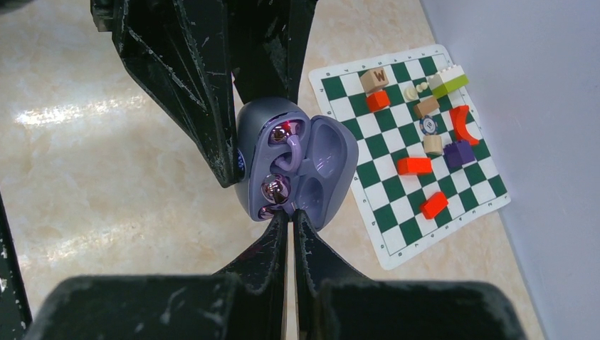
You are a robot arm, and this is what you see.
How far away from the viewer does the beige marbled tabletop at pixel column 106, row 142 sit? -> 36.4 centimetres
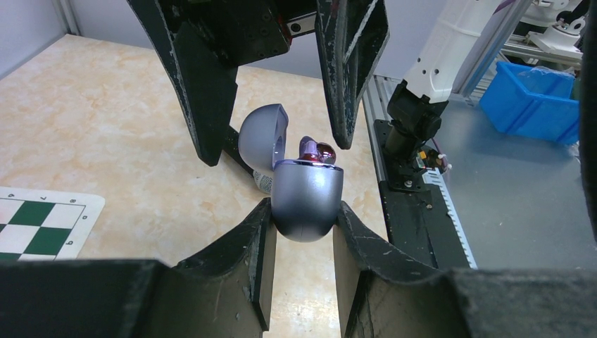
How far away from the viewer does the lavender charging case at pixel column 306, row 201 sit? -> 10.6 centimetres
